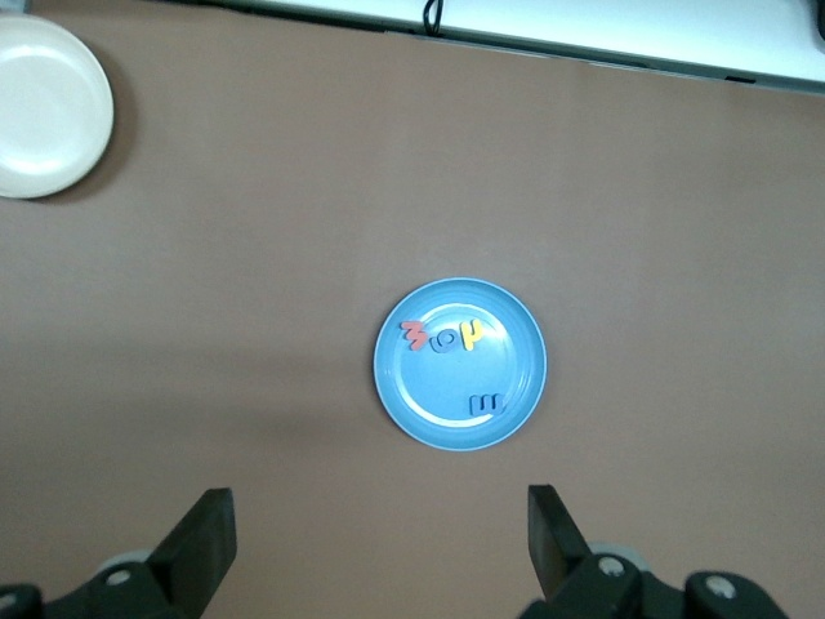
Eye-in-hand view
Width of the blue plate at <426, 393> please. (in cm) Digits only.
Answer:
19.8
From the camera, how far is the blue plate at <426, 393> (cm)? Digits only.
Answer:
58.2
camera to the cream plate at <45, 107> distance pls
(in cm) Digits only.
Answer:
55.9
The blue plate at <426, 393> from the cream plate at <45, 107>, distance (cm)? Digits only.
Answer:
54.1
